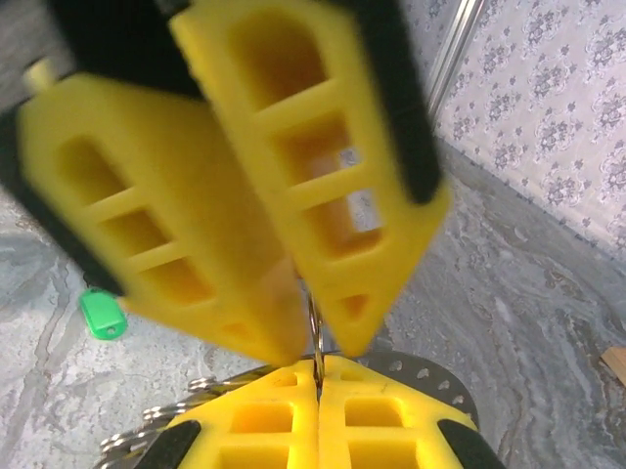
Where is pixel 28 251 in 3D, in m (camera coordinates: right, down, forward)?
(-0.226, 0.013, 0.299)

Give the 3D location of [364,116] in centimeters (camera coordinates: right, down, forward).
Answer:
(0.6, -1.4, 4.4)

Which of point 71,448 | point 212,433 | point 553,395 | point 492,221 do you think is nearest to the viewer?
point 212,433

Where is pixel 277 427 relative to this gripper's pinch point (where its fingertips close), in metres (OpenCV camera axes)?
(-0.008, 0.001, -0.021)

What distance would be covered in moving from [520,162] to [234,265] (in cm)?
69.3

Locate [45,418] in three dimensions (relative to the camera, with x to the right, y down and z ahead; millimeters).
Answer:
(-148, 101, 208)

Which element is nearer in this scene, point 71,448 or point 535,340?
point 71,448

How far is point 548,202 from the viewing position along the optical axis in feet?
1.984

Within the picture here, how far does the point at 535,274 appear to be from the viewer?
441mm

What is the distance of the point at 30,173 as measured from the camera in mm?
53

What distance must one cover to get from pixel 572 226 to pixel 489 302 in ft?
0.994

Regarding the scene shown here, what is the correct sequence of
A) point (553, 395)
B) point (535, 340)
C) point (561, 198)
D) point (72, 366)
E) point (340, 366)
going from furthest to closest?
point (561, 198)
point (535, 340)
point (553, 395)
point (72, 366)
point (340, 366)

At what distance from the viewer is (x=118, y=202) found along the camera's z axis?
5.5cm

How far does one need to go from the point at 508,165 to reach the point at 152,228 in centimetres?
71.2

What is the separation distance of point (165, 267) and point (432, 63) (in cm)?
79.1

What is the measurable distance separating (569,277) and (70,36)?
1.736 feet

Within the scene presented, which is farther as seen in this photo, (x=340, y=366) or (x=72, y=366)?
(x=72, y=366)

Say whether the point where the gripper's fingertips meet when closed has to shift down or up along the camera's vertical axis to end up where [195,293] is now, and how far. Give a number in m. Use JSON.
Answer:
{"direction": "up", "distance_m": 0.025}

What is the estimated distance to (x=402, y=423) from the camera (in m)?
0.067

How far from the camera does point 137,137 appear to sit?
0.171 feet

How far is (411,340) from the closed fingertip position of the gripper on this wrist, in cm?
24.1

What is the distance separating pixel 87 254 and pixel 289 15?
0.047 meters

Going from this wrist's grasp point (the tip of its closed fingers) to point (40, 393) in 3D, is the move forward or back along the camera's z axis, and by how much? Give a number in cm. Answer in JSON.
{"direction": "forward", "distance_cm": 12.4}

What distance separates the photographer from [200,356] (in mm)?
260

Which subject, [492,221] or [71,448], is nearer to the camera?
[71,448]

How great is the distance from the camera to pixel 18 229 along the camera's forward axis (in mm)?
315

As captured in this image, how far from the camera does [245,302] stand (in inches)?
2.60
